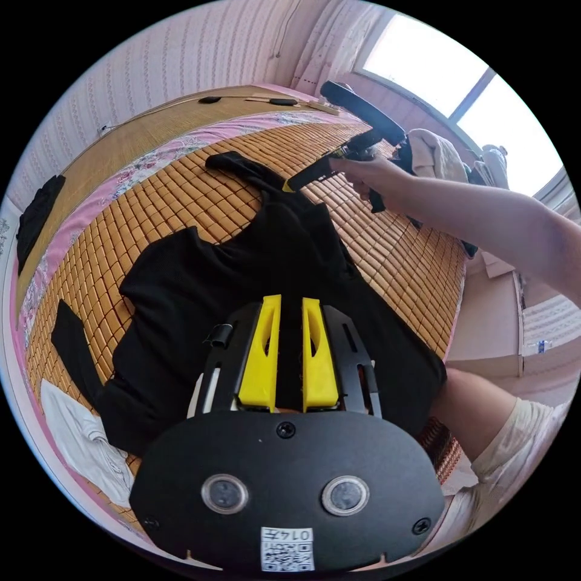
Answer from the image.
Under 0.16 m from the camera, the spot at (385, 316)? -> Nope.
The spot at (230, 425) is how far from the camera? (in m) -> About 0.046 m.
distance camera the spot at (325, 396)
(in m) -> About 0.061 m.
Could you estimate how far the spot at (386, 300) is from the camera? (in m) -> About 0.296 m.
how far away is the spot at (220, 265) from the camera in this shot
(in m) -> About 0.225 m.
